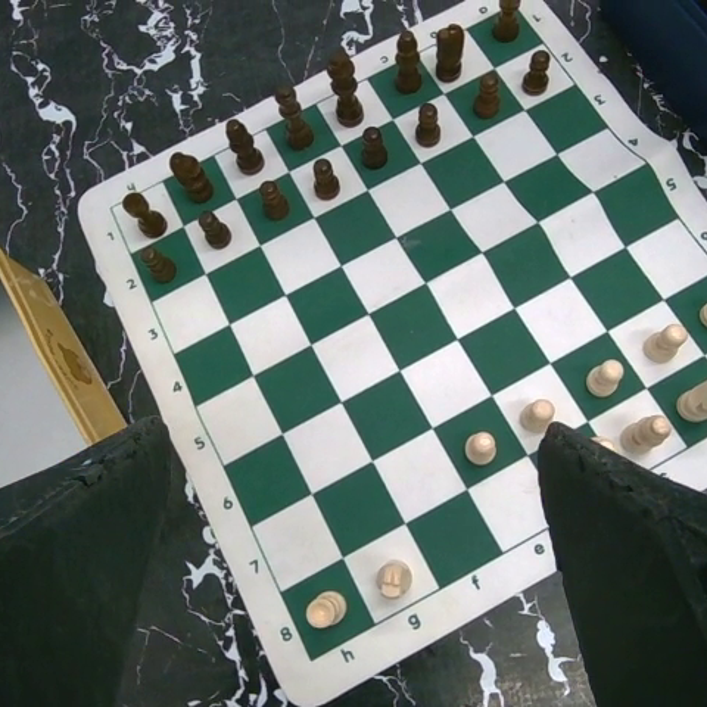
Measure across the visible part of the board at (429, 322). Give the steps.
Physical size ≈ 33.2 cm
Opposite edges: (183, 459), (690, 179)
Size in the image = sqrt((690 - 183)^2 + (459 - 179)^2) = 579 px
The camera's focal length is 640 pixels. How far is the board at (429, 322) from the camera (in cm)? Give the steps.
Depth = focal length * physical size / size in the image = 640 * 33.2 / 579 = 36.7 cm
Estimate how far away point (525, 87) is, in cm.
39.6
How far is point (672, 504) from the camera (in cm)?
9.4
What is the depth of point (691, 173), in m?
0.37
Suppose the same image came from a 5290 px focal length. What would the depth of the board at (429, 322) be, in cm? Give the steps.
Depth = focal length * physical size / size in the image = 5290 * 33.2 / 579 = 303.3 cm
